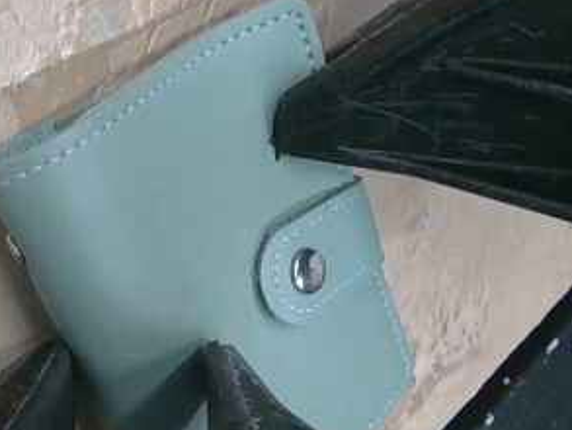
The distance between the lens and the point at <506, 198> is 154 millimetres.
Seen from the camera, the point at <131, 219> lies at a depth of 134 millimetres.
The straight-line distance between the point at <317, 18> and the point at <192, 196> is 65 millimetres.
